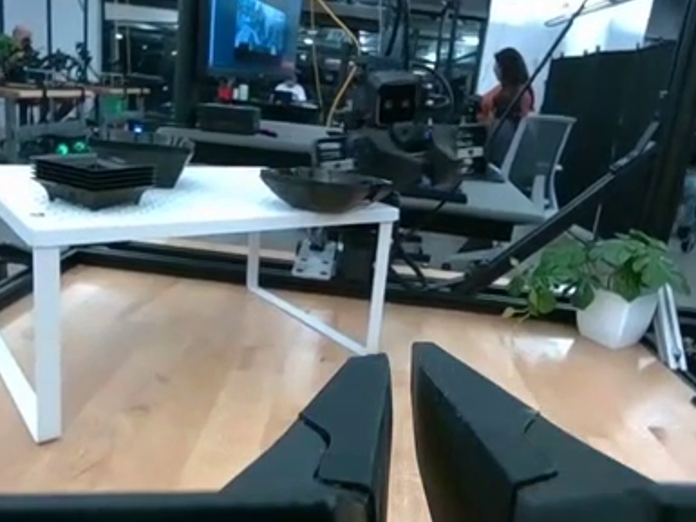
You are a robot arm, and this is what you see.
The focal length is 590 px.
Query: I need to know if the spot at pixel (234, 87) is closer than 670 mm to the camera. Yes or no?
Result: No
Query: In the actual world, the spot at pixel (436, 183) is how far from the spot at pixel (234, 87)?
Result: 816 mm
Query: Please report the distance between the lens and the spot at pixel (109, 87).
Result: 4998 mm
Query: Which is closer to the camera if you compare the spot at pixel (521, 372) and the spot at pixel (440, 369)?
Result: The spot at pixel (440, 369)
Query: Need depth of the spot at pixel (436, 183) from the camera.
Result: 549 mm
Query: What's the camera's distance to the spot at pixel (112, 376)?
Result: 494 mm
